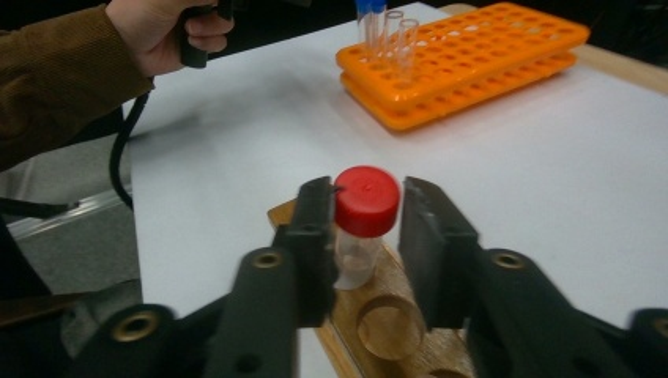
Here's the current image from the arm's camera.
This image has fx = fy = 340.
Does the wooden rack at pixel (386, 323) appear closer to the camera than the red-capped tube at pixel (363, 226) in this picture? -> no
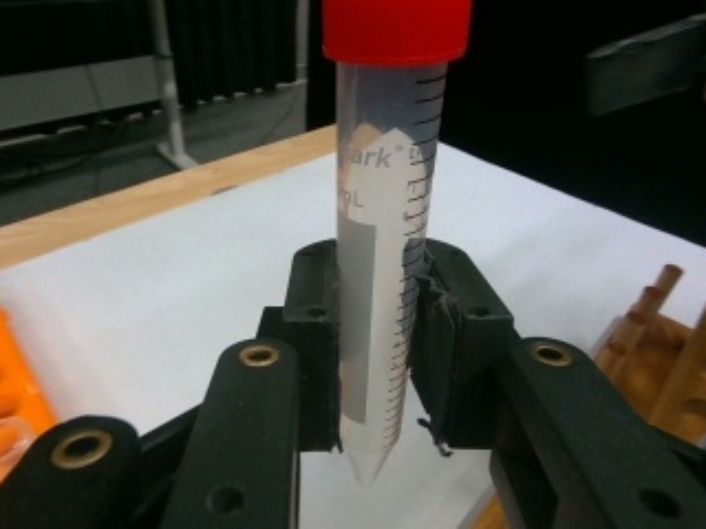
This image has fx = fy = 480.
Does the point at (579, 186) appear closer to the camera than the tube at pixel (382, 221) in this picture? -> no
